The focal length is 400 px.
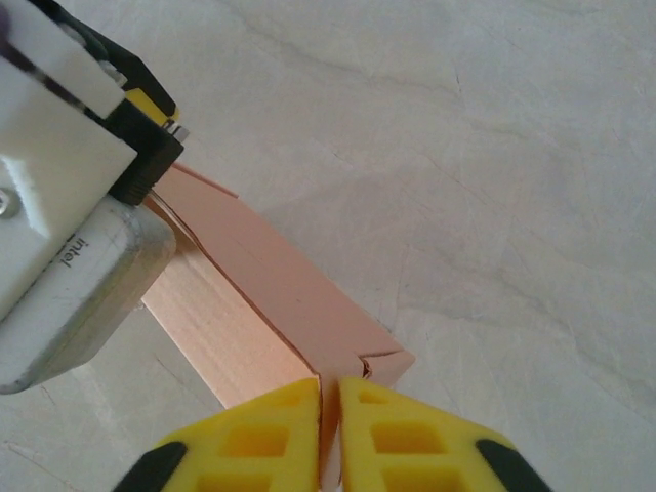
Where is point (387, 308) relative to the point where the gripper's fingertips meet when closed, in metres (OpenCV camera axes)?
(0.040, 0.003, 0.163)

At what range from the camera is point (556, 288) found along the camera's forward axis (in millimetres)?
259

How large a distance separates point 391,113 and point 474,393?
7.90 inches

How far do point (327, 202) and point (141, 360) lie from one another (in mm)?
155

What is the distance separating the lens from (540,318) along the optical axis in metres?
0.253

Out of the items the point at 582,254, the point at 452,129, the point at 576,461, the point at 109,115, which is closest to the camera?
the point at 109,115

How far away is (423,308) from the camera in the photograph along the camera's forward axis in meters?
0.256

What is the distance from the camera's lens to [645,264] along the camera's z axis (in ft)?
0.867

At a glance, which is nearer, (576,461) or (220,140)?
(576,461)

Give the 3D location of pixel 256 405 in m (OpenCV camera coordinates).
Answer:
(-0.013, 0.030, 0.077)

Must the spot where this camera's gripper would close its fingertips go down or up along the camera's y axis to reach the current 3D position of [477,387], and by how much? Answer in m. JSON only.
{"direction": "down", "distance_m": 0.050}

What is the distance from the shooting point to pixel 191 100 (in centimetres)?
30.3

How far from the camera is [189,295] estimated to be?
0.443ft

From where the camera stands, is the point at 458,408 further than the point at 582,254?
No

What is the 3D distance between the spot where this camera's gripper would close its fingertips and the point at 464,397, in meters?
0.177

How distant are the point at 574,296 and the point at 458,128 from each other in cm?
14.0

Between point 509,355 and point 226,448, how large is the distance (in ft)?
0.737

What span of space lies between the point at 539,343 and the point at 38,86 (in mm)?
272

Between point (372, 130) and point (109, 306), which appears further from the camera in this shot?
point (372, 130)

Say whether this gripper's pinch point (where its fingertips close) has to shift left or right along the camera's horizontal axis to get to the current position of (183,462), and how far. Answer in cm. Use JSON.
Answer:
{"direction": "left", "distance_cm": 2.2}

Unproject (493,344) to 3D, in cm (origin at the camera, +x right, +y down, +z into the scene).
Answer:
(10.6, 6.0, 24.9)

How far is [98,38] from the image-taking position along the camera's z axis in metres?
0.126

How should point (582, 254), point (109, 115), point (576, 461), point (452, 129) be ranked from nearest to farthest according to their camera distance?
point (109, 115), point (576, 461), point (582, 254), point (452, 129)

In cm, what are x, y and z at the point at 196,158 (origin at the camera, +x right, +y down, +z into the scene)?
(-9.1, -6.4, 28.7)

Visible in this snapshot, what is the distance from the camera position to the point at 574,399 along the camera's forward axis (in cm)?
23.9

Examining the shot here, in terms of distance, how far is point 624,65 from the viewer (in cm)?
31.3

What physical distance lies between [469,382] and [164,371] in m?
0.185
